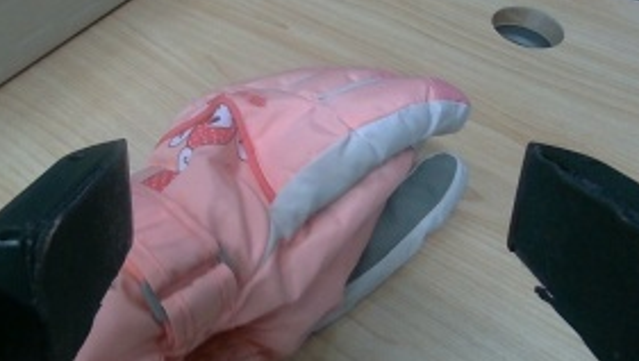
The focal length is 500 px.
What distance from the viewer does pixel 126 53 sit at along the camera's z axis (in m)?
0.317

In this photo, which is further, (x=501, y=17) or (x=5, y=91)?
(x=501, y=17)

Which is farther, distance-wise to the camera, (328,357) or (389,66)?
(389,66)

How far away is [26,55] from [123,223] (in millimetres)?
265

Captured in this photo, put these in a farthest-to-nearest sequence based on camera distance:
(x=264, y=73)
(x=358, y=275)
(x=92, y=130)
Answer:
(x=264, y=73), (x=92, y=130), (x=358, y=275)

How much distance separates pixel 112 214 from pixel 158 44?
27.0cm

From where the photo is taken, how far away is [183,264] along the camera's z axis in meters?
0.146

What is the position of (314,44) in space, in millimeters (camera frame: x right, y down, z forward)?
(-4, -94, 337)

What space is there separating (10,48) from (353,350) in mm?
259

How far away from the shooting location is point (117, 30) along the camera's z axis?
330 millimetres

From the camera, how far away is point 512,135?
30.0cm

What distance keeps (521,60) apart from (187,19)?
0.234 m

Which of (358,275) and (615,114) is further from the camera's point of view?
(615,114)

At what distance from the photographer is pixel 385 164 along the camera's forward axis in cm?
19.7

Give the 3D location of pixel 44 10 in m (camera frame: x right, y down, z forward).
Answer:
(-0.171, -0.106, 0.285)

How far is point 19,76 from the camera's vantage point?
29.7 centimetres

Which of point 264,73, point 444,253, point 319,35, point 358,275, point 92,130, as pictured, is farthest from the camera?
point 319,35

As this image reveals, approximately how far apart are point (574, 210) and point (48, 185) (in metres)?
0.083

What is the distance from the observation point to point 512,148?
0.294 meters

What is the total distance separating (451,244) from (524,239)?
0.160 meters

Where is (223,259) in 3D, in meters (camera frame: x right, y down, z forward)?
(-0.031, 0.025, 0.158)

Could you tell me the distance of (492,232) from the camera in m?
0.259

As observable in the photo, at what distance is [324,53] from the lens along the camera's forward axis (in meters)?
0.332
